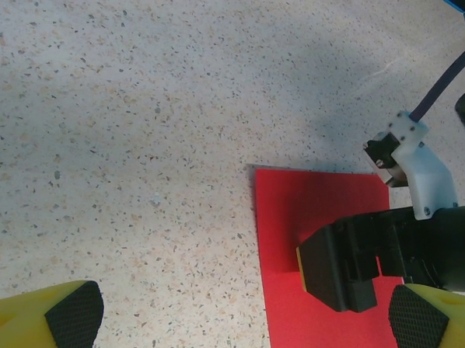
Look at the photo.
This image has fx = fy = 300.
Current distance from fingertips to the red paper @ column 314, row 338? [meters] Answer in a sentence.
Measured from the fingertips, the red paper @ column 314, row 338 is 0.202 meters away.
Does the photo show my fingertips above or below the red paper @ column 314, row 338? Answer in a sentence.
In the photo, the fingertips are above the red paper @ column 314, row 338.
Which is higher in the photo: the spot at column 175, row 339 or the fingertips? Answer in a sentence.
The fingertips are higher in the photo.
